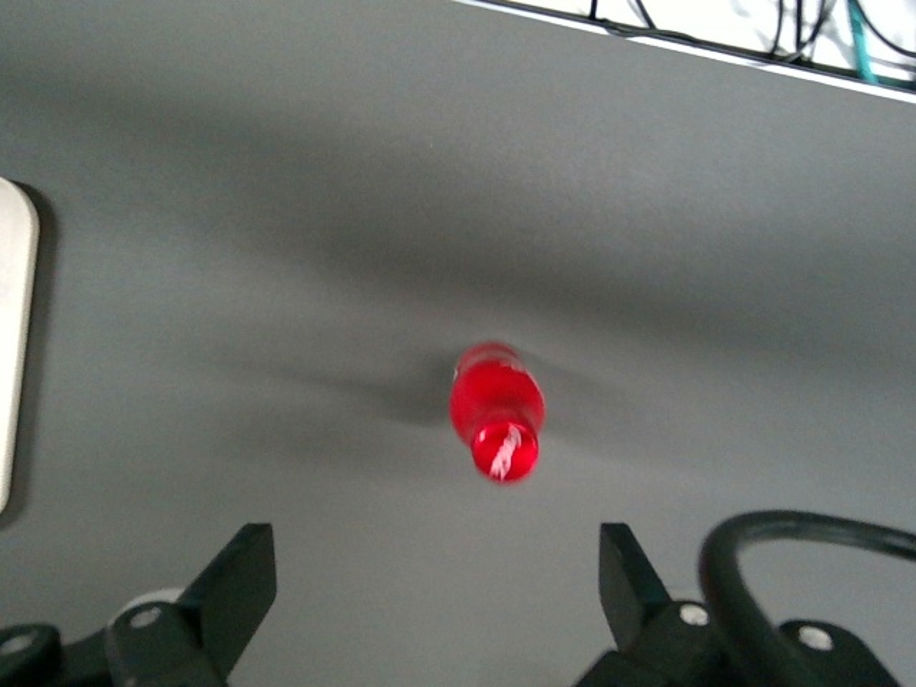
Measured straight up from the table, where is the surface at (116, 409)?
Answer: 0.0 centimeters.
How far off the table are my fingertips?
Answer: 24.5 centimeters.
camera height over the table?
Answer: 39.3 centimeters.
